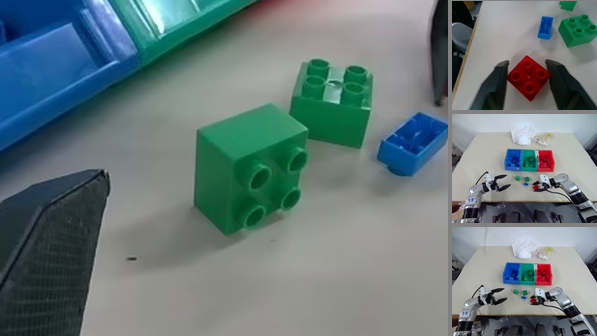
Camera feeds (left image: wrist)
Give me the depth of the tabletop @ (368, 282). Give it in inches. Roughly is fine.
About 7 inches

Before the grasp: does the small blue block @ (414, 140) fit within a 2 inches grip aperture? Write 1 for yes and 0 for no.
1

